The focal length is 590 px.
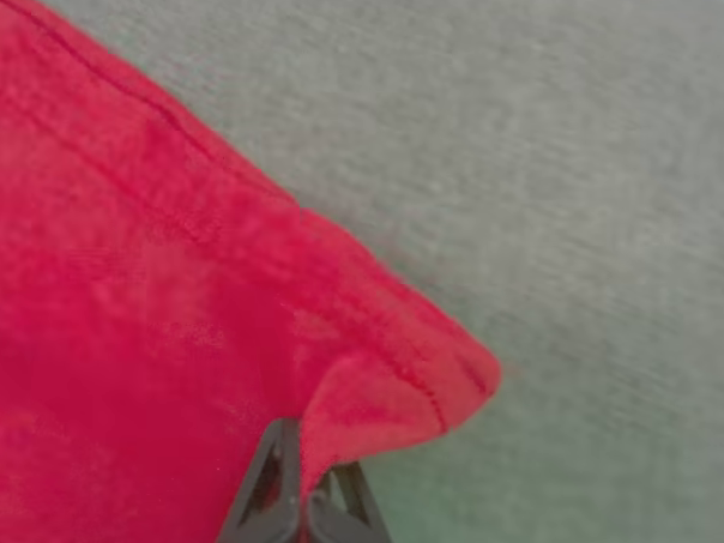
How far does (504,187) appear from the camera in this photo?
0.176 metres

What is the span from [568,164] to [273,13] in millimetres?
95

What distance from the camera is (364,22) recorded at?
0.593ft

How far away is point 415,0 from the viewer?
186 mm

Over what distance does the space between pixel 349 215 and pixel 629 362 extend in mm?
87

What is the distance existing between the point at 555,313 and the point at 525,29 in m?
0.087

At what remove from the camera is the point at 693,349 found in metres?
0.174

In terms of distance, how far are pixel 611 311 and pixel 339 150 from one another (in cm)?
8.8

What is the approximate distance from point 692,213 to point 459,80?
78mm

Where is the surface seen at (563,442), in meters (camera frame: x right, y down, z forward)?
(0.053, 0.046, 0.160)

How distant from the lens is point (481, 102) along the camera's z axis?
0.595ft

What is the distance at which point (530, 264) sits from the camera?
0.562ft

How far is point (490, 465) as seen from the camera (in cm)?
15.5

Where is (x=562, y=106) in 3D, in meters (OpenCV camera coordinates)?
(0.058, -0.048, 0.186)

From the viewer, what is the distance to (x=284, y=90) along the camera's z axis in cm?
17.0

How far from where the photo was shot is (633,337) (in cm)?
17.2

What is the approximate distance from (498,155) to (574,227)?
0.030m

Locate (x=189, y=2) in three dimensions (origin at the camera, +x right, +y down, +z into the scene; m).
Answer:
(-0.049, -0.076, 0.172)
